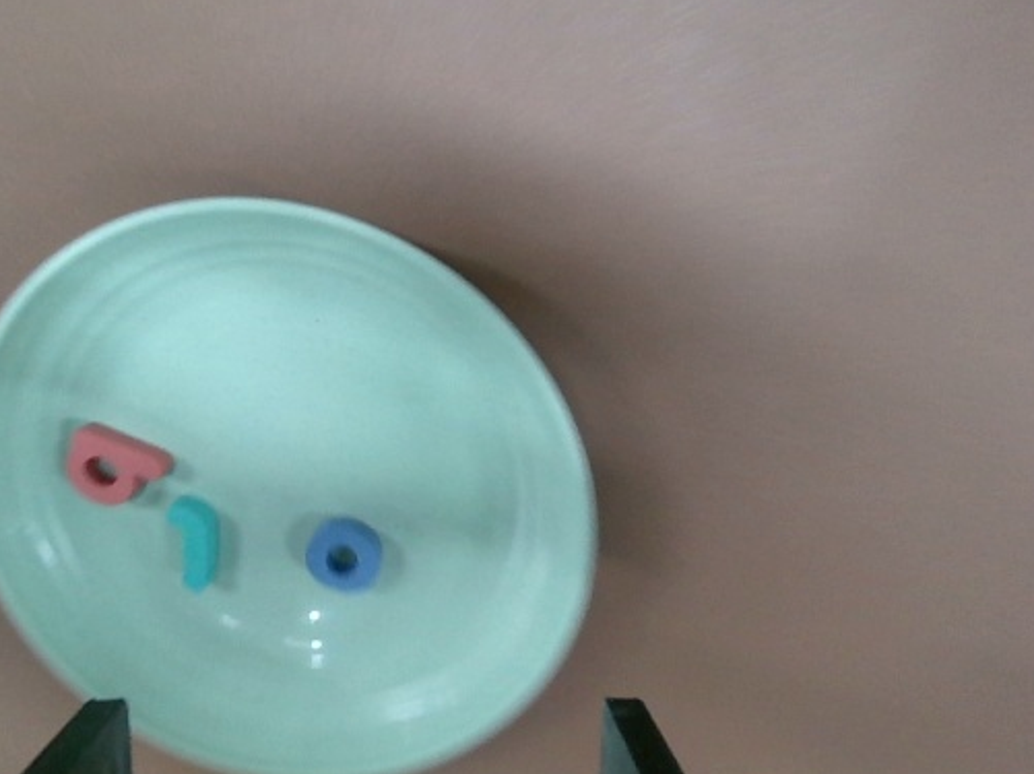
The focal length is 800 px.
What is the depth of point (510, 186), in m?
0.228
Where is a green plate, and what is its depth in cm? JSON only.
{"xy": [434, 323], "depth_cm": 23.7}
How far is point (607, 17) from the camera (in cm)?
21.0
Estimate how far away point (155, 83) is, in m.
0.231
